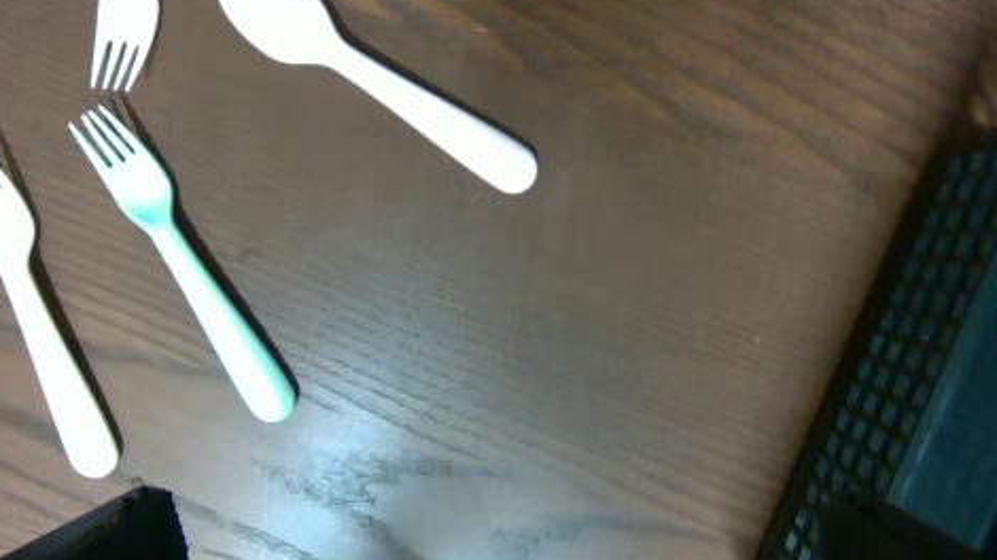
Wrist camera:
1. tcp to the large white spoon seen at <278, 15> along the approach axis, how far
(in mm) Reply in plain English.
Projected onto the approach axis, the distance from the fingertips to the large white spoon seen at <278, 15> comes to 255mm.
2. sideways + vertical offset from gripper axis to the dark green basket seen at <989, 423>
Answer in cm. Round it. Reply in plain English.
In the gripper frame, pointing the fingers straight at the dark green basket seen at <989, 423> calls for a shift of 24cm to the right and 13cm down.
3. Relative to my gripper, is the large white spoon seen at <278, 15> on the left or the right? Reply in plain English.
For alignment with the large white spoon seen at <278, 15>, the direction of travel is left.
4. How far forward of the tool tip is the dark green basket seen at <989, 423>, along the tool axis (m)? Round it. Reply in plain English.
Counting only the direction the gripper points, the dark green basket seen at <989, 423> is ahead of the jaw tips by 0.19m.
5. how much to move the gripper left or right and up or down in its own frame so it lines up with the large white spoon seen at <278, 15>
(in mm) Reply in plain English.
The alignment correction needed for the large white spoon seen at <278, 15> in the tool frame is 95mm to the left and 45mm up.
